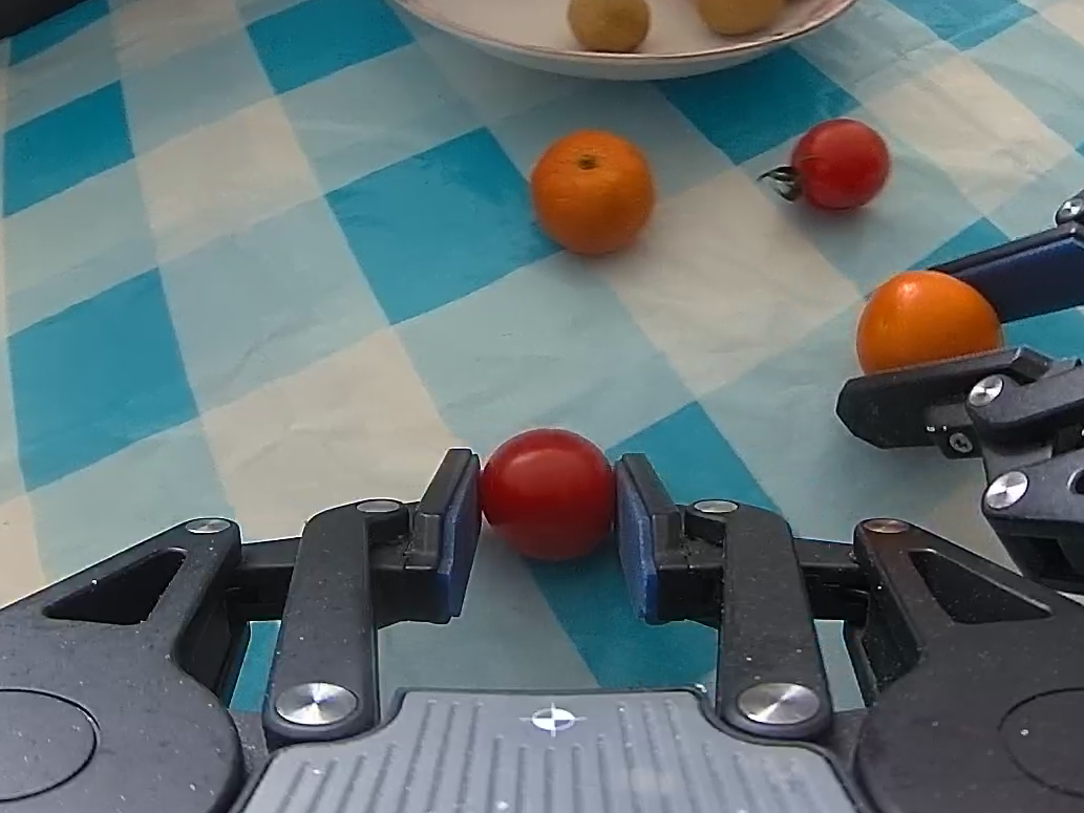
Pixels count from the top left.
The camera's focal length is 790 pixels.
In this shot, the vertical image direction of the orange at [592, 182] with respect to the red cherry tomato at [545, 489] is up.
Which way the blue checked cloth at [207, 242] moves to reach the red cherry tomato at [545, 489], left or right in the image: right.
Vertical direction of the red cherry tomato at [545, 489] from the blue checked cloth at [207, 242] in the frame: down
